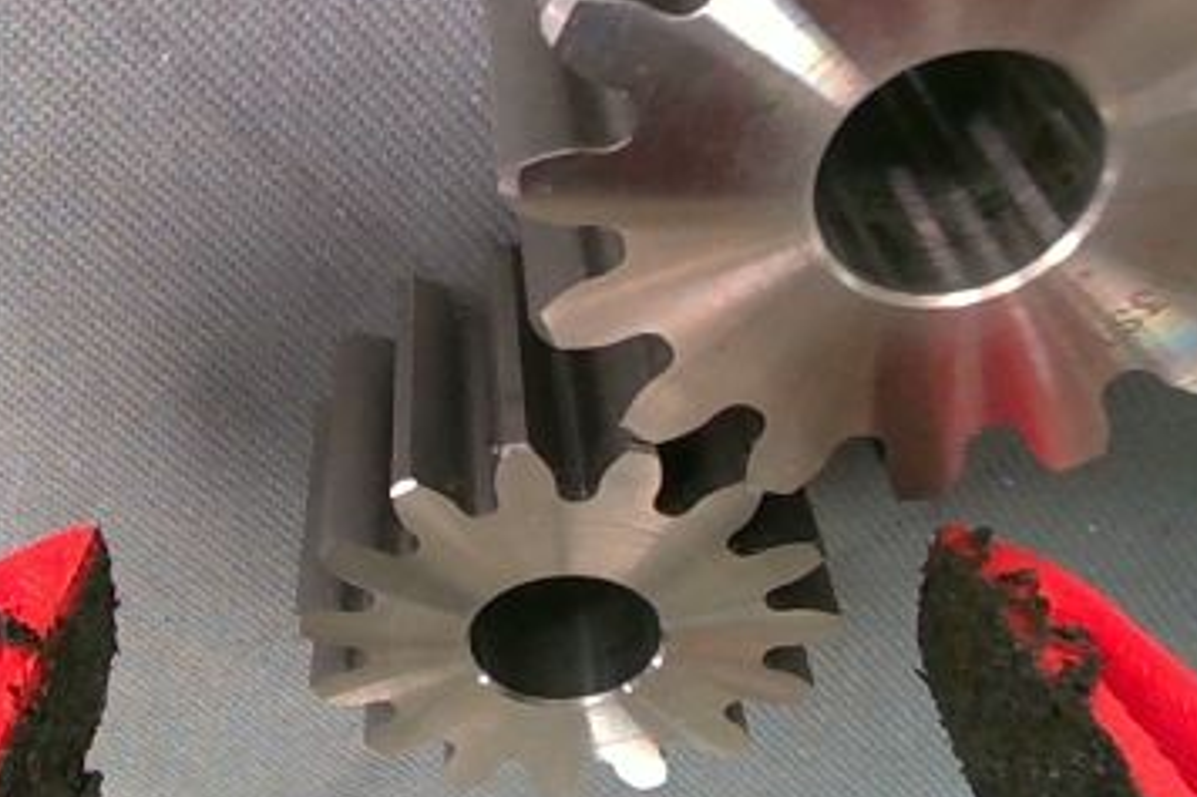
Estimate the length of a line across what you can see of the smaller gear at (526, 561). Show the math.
Physical size ≈ 4.1 cm
Edge pixels: (325, 411), (740, 721)
Apparent size = sqrt((740 - 325)^2 + (721 - 411)^2) = 518 px
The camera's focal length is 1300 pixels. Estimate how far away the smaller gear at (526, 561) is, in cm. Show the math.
Distance = focal length * physical size / apparent size = 1300 * 4.1 / 518 = 10.3 cm
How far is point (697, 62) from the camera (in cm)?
6.3
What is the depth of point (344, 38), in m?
0.101
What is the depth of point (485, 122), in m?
0.105
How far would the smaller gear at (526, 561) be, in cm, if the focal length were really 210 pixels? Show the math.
Distance = focal length * physical size / apparent size = 210 * 4.1 / 518 = 1.7 cm
